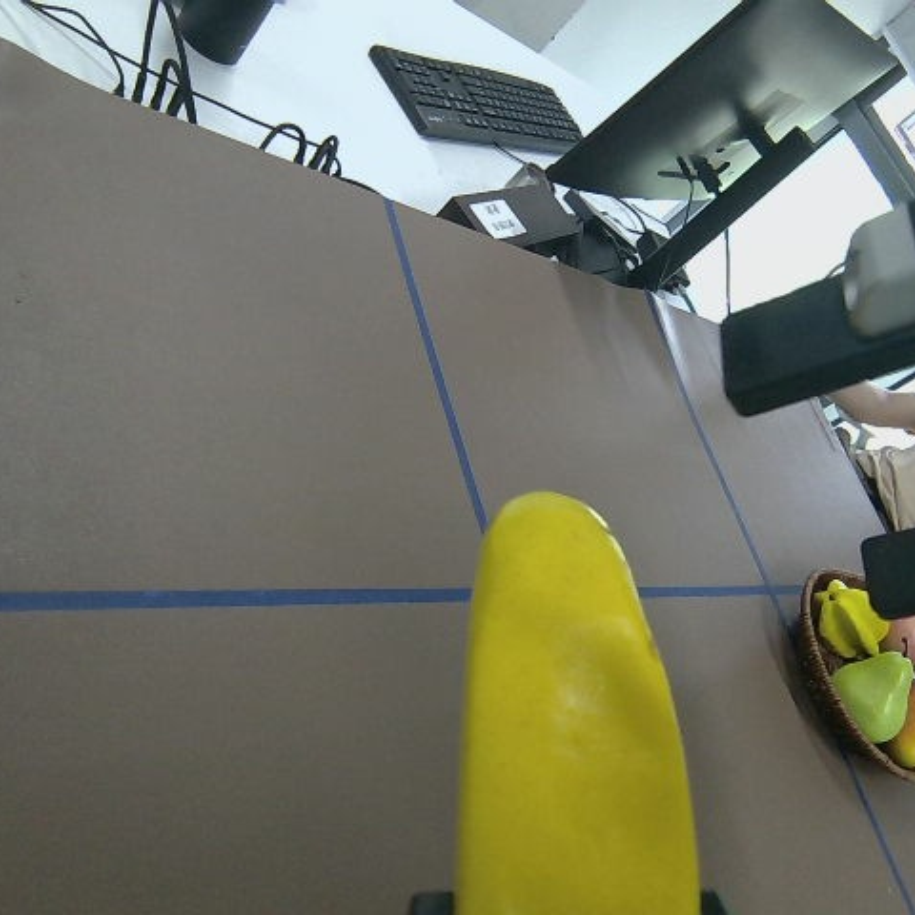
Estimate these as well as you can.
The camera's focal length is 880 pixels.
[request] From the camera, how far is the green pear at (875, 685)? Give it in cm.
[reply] I'd say 84.1 cm.
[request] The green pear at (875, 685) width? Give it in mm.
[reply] Maybe 60 mm.
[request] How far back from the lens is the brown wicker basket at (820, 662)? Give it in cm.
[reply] Close to 85.0 cm.
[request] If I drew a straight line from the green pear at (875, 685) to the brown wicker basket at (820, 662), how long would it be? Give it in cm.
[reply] I'd say 5.4 cm.
